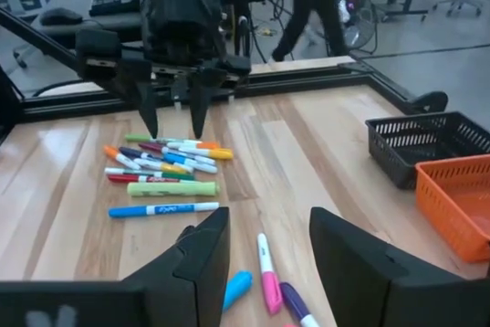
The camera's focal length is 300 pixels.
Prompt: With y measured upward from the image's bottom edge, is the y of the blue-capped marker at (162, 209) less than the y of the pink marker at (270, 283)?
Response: no

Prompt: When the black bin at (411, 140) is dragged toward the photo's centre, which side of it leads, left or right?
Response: left

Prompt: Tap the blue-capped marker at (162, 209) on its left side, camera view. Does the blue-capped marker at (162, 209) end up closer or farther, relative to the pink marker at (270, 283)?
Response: closer

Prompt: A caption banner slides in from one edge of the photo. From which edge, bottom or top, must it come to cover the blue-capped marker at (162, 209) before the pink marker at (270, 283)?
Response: top

